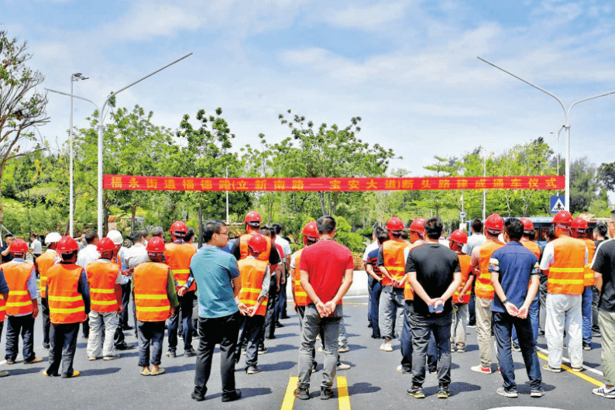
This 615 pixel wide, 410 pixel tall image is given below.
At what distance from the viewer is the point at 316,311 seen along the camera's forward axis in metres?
5.88

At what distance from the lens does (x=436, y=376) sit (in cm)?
675

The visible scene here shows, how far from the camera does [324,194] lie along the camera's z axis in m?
37.6

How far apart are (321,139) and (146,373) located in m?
30.6

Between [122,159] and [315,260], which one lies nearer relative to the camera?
[315,260]

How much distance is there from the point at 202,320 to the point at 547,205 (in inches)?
1901

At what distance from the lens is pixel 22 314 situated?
7.75 meters

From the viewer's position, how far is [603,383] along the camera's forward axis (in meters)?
6.02

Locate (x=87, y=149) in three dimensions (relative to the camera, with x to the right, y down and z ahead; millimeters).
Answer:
(-14150, -3521, 37483)

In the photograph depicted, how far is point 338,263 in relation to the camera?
5.86 meters

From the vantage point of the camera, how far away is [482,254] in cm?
728

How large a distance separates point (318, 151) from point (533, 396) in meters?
32.0

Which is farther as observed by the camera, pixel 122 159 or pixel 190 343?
pixel 122 159

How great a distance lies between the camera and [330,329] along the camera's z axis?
5913mm

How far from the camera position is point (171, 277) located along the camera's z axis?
7.37 meters

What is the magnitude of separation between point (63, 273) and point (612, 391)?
259 inches

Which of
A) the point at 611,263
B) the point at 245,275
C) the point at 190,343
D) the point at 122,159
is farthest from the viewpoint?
the point at 122,159

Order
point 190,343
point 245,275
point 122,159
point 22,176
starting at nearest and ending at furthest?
point 245,275 → point 190,343 → point 122,159 → point 22,176

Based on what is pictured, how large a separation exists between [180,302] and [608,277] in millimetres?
5837

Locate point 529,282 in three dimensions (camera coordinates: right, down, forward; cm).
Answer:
(245, 85, 599)

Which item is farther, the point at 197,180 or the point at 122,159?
the point at 122,159

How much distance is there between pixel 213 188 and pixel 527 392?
23.9 m

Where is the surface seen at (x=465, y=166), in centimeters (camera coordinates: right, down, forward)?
(1444, -353, 5036)
